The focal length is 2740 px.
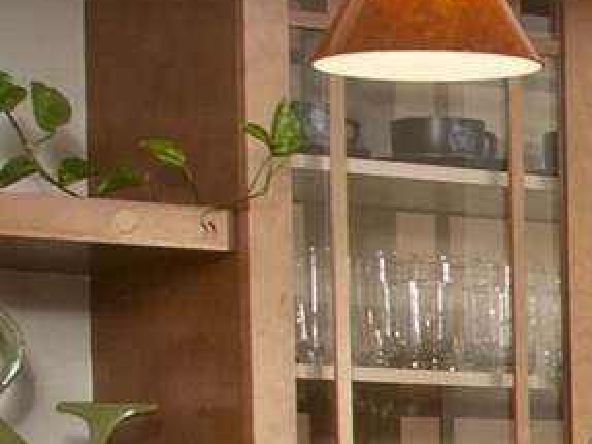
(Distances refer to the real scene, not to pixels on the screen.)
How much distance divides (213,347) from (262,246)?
131 mm

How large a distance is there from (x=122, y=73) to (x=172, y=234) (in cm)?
31

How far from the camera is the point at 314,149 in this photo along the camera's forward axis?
10.2ft

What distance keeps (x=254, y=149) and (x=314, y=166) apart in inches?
3.9

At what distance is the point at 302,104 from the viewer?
310cm

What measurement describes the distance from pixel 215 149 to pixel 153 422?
13.0 inches

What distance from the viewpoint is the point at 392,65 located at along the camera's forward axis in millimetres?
2187

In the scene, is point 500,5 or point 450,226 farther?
point 450,226

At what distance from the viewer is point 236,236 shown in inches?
120

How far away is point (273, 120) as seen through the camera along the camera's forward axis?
3044 mm

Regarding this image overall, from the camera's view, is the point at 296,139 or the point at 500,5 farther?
the point at 296,139

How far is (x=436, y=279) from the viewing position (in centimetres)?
324

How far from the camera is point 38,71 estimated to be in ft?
10.6

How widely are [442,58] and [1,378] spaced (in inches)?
39.4

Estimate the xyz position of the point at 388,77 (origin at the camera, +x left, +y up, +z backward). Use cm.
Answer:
(-8, 12, -223)

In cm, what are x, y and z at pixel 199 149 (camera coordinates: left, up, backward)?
(11, 8, -310)

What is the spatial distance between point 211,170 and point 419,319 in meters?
0.32

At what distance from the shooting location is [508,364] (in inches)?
129

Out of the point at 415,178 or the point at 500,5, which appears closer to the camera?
the point at 500,5

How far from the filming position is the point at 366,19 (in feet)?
6.80

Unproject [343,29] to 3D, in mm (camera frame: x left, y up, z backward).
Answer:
(-36, 147, -2102)
